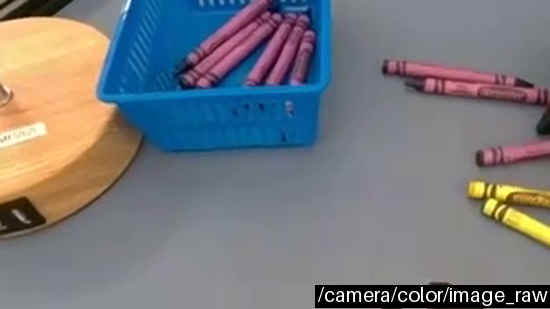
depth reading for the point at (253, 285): 26.0 centimeters
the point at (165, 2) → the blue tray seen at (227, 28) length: 4.1 centimeters
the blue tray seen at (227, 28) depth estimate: 35.9 centimeters
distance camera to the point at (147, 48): 32.7 centimeters
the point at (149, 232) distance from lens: 29.0 centimeters
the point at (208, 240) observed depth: 28.1 centimeters
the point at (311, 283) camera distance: 25.6 centimeters
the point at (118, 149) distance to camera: 30.6 centimeters
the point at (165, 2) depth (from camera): 36.1 centimeters
